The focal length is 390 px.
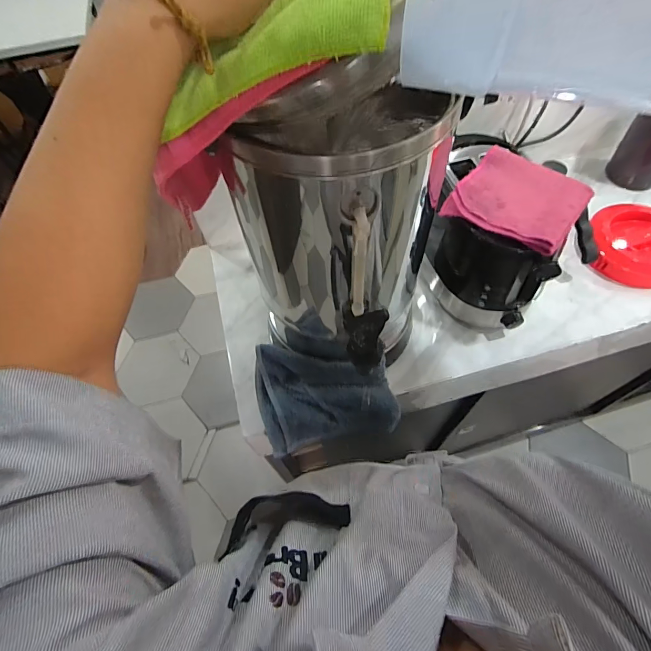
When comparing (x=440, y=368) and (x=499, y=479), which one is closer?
(x=499, y=479)

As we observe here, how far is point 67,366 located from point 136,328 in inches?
66.13

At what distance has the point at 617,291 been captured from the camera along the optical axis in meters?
0.64

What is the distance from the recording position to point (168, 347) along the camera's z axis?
67.35 inches

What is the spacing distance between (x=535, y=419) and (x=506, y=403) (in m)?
0.12

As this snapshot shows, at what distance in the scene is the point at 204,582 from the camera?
23.1 cm

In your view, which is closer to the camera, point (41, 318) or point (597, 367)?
point (41, 318)

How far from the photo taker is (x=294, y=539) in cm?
26.6

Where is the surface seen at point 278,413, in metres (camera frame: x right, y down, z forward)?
(-0.065, 0.122, 0.538)

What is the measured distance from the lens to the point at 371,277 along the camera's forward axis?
17.86 inches

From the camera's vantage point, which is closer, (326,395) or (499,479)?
(499,479)

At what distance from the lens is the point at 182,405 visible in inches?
61.37

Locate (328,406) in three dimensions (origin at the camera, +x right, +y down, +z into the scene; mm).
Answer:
(4, 114, 547)

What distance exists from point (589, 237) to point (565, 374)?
3.257 feet

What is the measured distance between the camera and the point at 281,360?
559 mm

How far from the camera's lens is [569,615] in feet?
0.62

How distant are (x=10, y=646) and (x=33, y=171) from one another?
0.22 m

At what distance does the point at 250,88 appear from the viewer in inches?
9.10

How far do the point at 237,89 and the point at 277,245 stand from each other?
7.15 inches

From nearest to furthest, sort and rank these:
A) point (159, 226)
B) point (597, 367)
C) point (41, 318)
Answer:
point (41, 318) → point (597, 367) → point (159, 226)

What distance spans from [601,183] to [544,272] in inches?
17.01

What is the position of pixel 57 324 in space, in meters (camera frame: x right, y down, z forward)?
(-0.149, 0.000, 0.216)

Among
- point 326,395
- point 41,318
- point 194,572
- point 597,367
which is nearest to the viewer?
point 41,318
